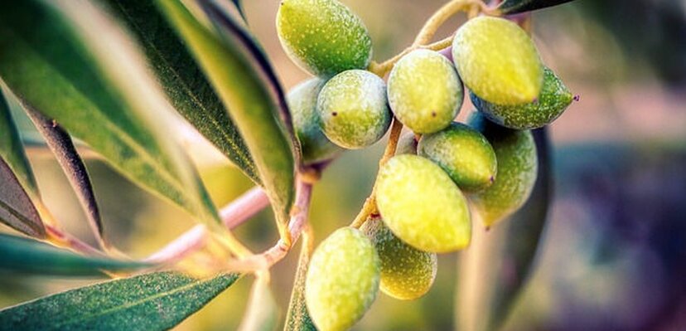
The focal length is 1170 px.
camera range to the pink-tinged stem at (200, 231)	27.1 centimetres
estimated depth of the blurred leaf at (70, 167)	25.1 centimetres
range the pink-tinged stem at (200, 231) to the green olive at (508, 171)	7.2 centimetres
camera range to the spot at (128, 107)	21.1 centimetres
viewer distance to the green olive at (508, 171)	26.1 centimetres
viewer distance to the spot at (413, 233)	22.4 centimetres
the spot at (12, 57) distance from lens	20.8 centimetres
